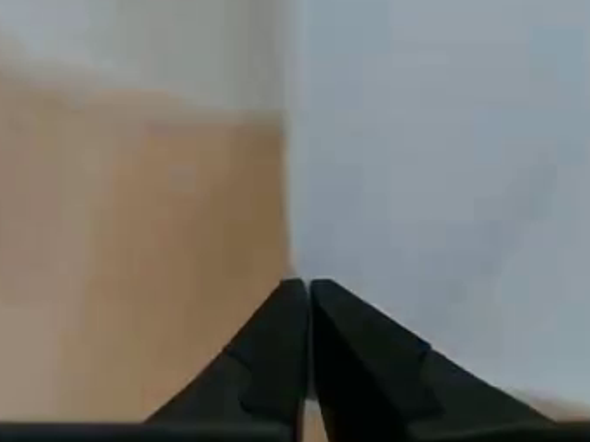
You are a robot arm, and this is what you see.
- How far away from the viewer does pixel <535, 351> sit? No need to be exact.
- ~0.24 meters
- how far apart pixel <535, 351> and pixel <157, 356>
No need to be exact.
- ~0.16 meters
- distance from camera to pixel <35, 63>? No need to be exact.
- ~0.21 meters
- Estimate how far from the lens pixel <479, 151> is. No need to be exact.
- ~0.23 meters
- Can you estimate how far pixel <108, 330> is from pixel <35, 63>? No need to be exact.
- ~0.11 meters
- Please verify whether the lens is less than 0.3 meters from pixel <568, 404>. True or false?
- True
